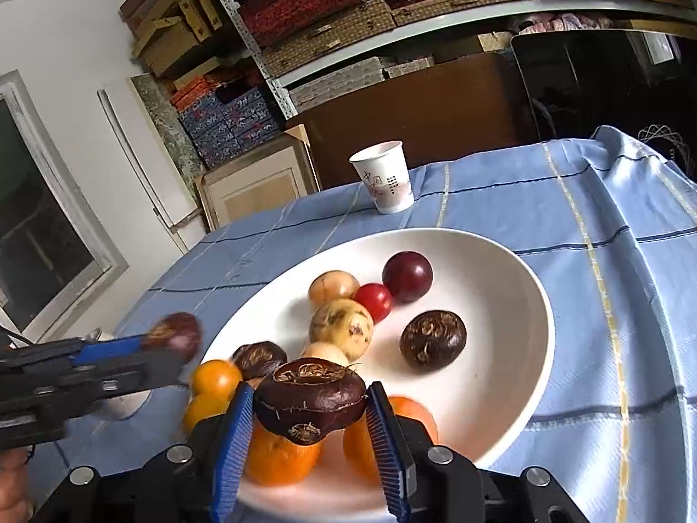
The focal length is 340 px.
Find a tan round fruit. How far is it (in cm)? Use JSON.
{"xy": [344, 323], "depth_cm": 21.9}
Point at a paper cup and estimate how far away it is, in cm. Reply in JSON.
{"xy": [380, 165], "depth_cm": 38.5}
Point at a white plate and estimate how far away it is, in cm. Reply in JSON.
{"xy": [481, 400], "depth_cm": 16.7}
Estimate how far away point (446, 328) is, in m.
0.194
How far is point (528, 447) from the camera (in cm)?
13.7
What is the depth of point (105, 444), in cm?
29.9
